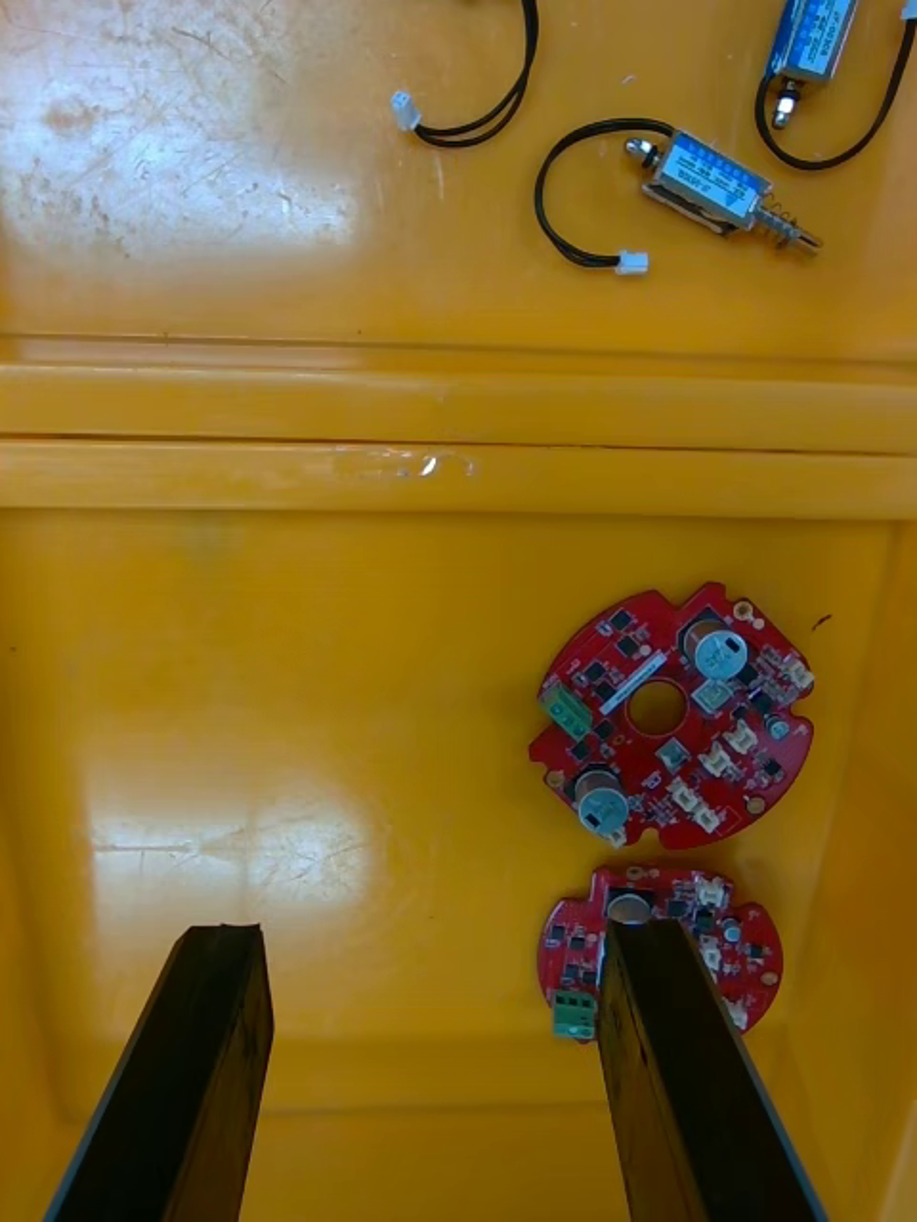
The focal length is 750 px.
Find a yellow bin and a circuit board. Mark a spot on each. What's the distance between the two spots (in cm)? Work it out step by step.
Yellow bin: at (300, 482), depth: about 16.6 cm
Circuit board: at (734, 736), depth: about 24.6 cm
Offset across the image: about 14.6 cm
Depth offset = 24.6 - 16.6 = 8.0 cm
Straight-line distance = sqrt(offset across the image^2 + depth offset^2) = sqrt(14.6^2 + 8.0^2) = 16.6 cm
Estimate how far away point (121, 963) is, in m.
0.286
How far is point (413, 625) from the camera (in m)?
0.246
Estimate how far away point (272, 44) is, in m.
0.195
